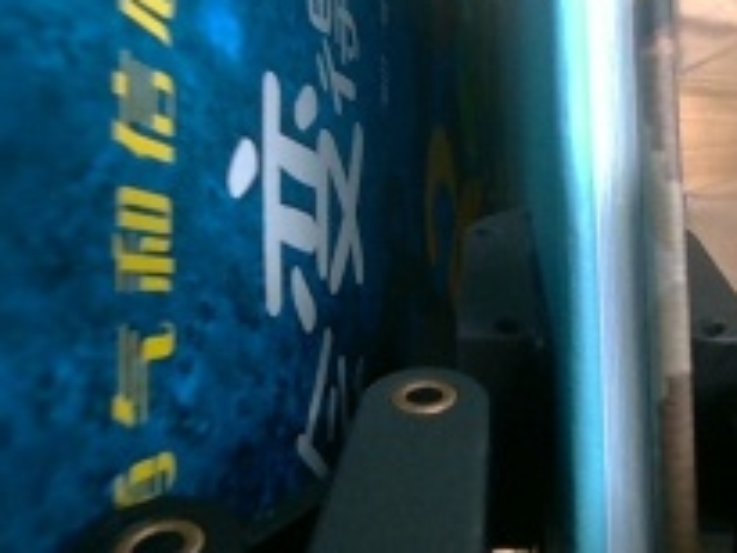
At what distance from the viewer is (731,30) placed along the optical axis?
0.346 meters

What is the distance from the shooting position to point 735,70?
1.134ft

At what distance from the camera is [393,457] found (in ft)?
0.224

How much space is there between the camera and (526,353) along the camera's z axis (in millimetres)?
81

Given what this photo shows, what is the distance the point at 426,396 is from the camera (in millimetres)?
79
